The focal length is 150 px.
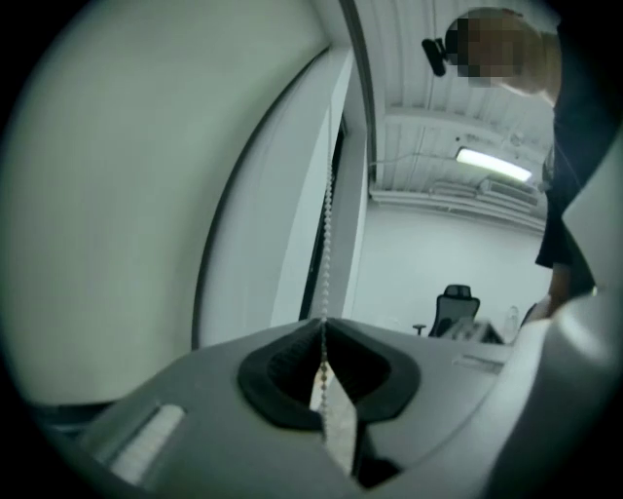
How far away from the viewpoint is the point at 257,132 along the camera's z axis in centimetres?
29.4

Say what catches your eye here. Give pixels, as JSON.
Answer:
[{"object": "chain", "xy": [327, 244]}]

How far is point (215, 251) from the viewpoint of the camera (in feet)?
0.75

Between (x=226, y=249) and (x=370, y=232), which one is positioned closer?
(x=226, y=249)

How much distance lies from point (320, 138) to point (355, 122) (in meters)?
1.37

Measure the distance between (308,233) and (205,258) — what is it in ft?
0.64

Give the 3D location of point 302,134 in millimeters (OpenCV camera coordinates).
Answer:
(-25, -218, 244)

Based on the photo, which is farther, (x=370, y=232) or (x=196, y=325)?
(x=370, y=232)

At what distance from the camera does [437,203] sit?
1820 millimetres

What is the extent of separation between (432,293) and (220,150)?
276.2cm

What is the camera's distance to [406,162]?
1700mm

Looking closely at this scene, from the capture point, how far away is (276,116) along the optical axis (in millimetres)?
295

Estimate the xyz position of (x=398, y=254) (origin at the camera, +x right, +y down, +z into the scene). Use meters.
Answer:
(1.339, 0.129, 2.170)

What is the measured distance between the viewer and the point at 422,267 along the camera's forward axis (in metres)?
2.01

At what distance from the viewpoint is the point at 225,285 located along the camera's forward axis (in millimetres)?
208

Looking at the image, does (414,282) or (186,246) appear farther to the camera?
(414,282)

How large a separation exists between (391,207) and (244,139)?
262.5 cm

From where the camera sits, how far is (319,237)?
1.04 metres
